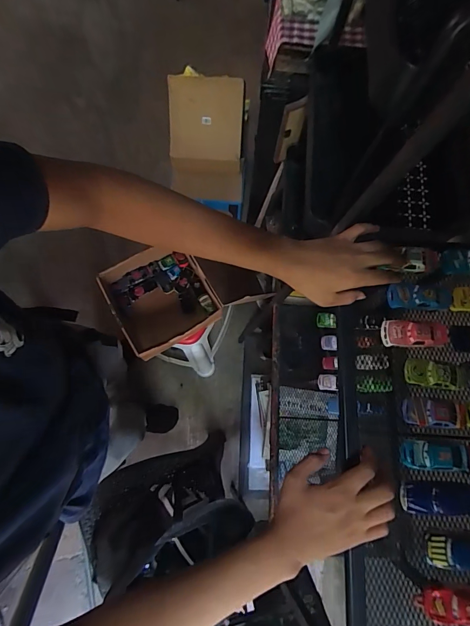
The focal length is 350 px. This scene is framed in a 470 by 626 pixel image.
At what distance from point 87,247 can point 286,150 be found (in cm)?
74.9

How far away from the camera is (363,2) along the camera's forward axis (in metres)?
0.77

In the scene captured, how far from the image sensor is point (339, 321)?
881 millimetres

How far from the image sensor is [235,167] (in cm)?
135.9

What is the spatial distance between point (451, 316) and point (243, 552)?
408 millimetres

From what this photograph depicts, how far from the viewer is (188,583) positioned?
0.37 metres

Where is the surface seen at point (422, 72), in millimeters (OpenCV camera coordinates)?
(181, -233, 342)

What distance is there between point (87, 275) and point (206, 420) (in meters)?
0.73

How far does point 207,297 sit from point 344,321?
0.40 metres

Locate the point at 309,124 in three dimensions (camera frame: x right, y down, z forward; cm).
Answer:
(19.2, -48.5, 91.2)

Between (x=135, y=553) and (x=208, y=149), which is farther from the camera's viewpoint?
(x=208, y=149)

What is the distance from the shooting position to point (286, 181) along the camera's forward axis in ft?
3.53

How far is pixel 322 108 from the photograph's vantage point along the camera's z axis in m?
0.87

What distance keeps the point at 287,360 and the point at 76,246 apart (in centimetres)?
84.0

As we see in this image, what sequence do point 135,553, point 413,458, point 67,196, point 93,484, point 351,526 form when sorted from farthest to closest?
point 135,553
point 93,484
point 413,458
point 351,526
point 67,196

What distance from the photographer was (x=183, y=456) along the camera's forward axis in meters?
1.01

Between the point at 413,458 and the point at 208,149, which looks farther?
the point at 208,149

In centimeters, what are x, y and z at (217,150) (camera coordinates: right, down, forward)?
(-6.4, -59.4, 129.7)

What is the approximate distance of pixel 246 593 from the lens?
37.2 cm

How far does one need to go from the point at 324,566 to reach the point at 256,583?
1.22 m

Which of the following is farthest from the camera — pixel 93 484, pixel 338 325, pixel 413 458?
pixel 338 325

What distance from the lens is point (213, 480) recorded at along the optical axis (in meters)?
0.91

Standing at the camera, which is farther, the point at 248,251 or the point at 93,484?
the point at 93,484
